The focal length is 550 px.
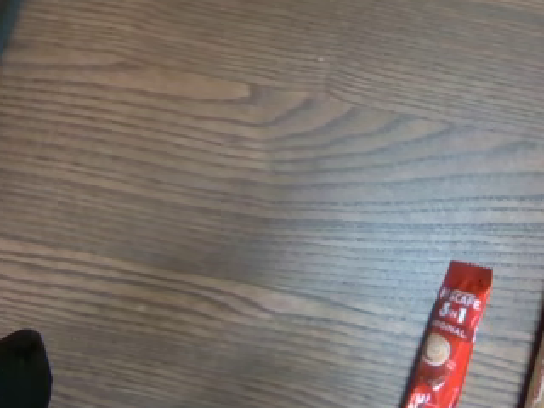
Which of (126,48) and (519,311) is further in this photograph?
(126,48)

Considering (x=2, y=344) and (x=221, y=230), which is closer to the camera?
(x=2, y=344)

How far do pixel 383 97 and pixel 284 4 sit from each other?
3.60 inches

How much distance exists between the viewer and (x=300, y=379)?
0.326m

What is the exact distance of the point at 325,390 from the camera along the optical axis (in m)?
0.324

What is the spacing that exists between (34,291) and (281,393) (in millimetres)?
156

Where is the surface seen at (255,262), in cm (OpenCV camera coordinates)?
(-0.9, 3.5, 33.7)

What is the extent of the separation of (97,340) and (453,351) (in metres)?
0.203

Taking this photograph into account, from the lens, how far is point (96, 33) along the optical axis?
1.197 ft

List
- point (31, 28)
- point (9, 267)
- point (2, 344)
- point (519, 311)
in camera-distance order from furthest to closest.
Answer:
point (31, 28) → point (9, 267) → point (519, 311) → point (2, 344)

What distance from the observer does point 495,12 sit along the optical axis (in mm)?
352

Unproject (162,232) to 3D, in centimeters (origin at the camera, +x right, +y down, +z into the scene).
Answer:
(-6.5, 1.6, 34.3)

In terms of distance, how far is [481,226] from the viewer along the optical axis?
0.332 meters

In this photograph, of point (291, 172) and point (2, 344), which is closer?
point (2, 344)

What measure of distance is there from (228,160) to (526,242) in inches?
7.53

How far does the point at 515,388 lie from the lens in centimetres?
31.7

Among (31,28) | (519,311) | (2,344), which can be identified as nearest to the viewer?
(2,344)

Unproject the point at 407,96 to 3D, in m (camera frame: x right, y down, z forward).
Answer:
(0.088, -0.070, 0.347)

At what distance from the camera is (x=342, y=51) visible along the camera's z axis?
354mm

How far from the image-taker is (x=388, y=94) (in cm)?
34.8

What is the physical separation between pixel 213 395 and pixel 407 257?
138 mm

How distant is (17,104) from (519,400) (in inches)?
13.94

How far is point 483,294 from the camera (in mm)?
305
